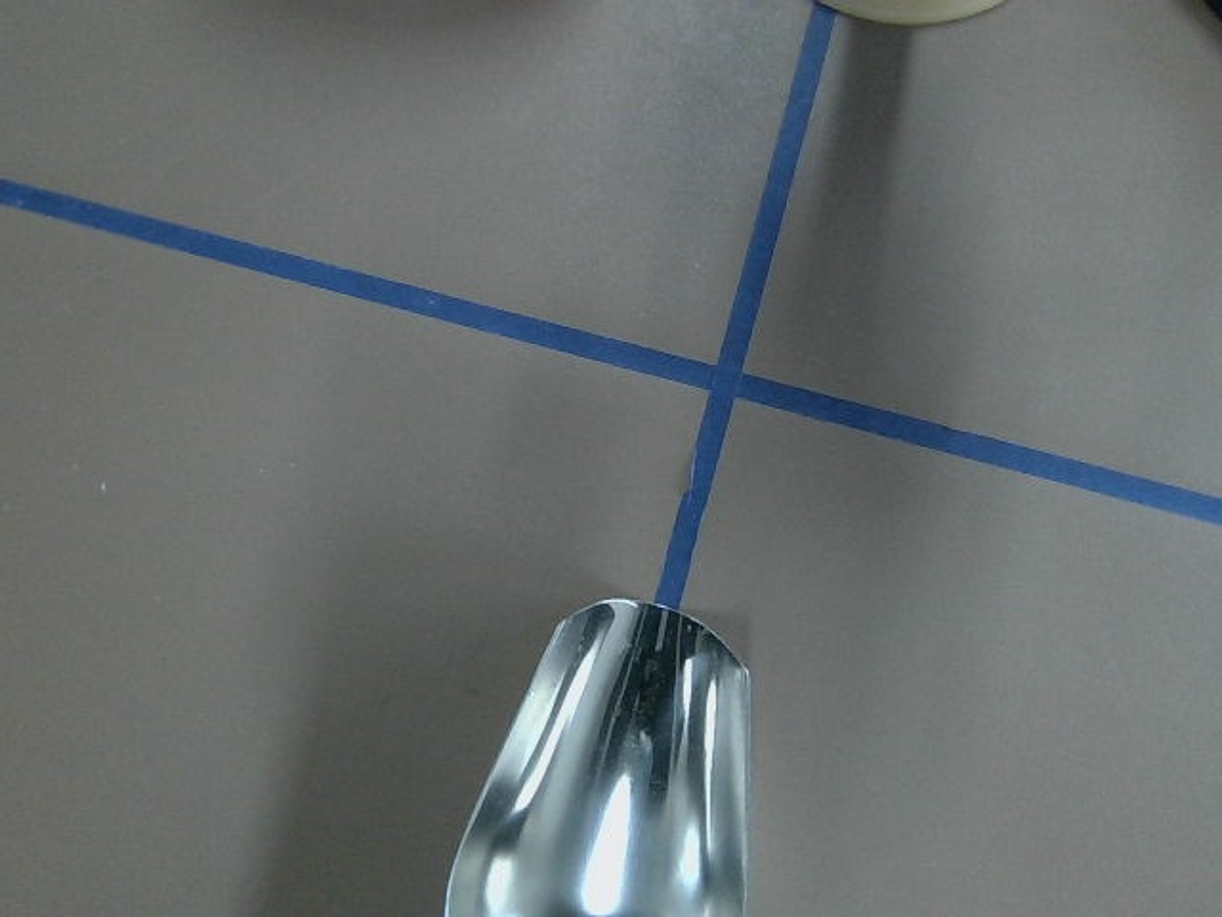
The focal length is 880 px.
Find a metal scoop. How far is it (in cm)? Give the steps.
Position in the image: (613, 803)
Opposite edges: (499, 758), (747, 758)
Span in pixels = 747 − 499 = 248 px
Physical span ≈ 8.8 cm
Depth = focal length × physical span / span in pixels = 880 × 8.8 / 248 = 31.2 cm
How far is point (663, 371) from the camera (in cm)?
34.0
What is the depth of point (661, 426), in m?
0.338
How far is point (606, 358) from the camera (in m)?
0.340
